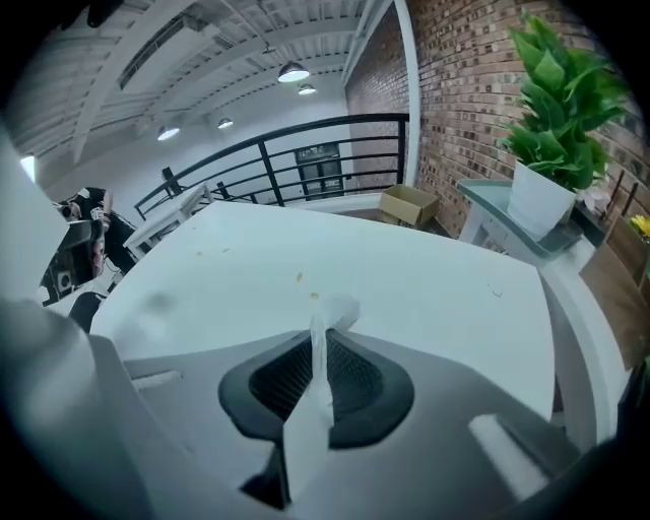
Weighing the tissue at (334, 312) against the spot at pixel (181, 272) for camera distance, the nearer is the tissue at (334, 312).
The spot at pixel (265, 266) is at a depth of 178 millimetres.
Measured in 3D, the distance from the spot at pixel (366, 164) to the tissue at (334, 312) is 4154 millimetres.
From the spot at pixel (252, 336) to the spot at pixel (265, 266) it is 81 millimetres.
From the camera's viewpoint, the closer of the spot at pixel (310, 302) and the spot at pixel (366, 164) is the spot at pixel (310, 302).
